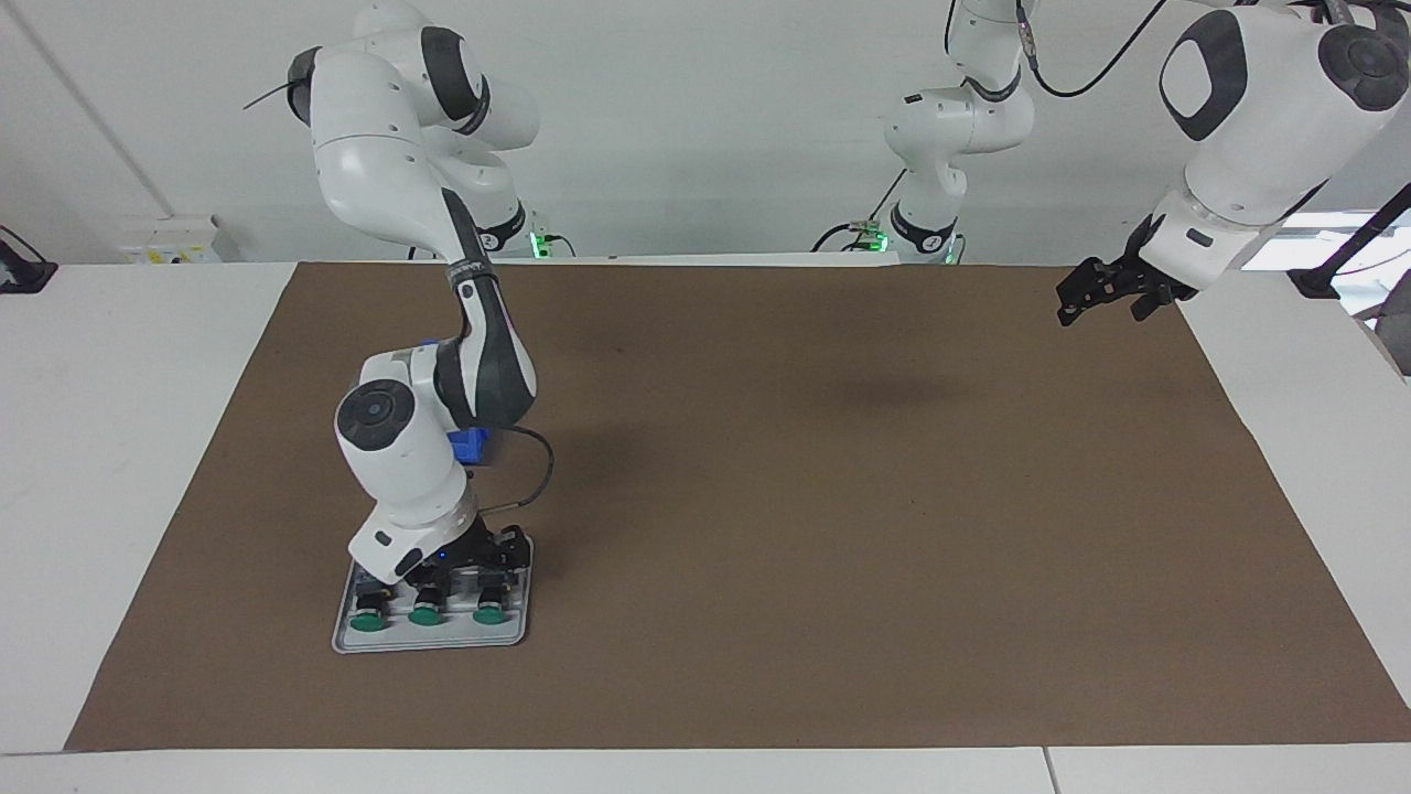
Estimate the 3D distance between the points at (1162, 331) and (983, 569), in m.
0.600
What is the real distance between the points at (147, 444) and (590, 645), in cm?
73.5
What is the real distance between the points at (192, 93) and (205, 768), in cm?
152.8
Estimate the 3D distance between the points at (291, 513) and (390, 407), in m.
0.478
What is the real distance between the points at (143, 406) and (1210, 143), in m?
1.389
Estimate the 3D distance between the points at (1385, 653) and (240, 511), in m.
1.526
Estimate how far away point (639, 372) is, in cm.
110.1
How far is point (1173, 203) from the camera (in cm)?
60.1
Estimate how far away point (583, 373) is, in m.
1.093
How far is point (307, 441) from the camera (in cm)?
100.9
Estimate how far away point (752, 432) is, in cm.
103.4
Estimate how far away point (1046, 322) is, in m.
1.171
